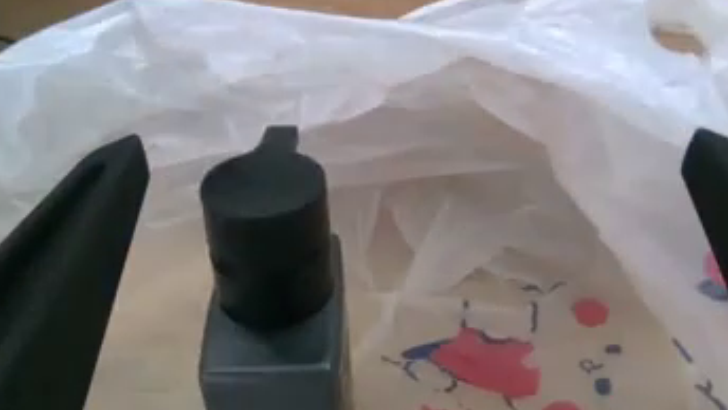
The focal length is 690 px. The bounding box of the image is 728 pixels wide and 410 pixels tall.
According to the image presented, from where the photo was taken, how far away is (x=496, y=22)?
8.43 inches

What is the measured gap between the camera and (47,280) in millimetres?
88

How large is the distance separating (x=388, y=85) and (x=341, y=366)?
101 mm

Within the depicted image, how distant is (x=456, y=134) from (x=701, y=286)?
0.123 metres

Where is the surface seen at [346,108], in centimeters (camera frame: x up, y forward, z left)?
(3.4, 24.8, 0.7)

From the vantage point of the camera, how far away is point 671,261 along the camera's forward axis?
0.245 metres

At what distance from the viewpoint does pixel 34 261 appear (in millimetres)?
92

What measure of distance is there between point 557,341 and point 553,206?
6.6 cm

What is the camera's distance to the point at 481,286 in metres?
0.335

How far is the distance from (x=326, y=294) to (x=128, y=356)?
0.511 feet

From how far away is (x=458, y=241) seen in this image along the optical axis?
34.9cm

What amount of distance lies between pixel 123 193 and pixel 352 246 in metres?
0.242

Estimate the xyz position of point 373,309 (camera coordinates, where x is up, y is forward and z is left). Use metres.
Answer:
(-0.050, 0.330, -0.004)

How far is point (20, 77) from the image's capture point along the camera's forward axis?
7.96 inches

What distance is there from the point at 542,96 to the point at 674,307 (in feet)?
0.321

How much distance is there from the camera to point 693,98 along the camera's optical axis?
177 millimetres

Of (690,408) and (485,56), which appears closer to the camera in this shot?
(485,56)

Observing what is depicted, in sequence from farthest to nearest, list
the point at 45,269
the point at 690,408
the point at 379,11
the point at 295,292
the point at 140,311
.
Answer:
the point at 379,11 → the point at 140,311 → the point at 690,408 → the point at 295,292 → the point at 45,269

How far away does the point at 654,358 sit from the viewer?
0.293 m

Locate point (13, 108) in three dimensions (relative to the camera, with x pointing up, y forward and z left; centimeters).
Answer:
(2.8, 20.3, 10.3)

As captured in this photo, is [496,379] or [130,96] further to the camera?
[496,379]

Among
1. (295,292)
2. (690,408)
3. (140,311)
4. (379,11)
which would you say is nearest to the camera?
(295,292)

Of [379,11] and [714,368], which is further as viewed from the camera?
[379,11]
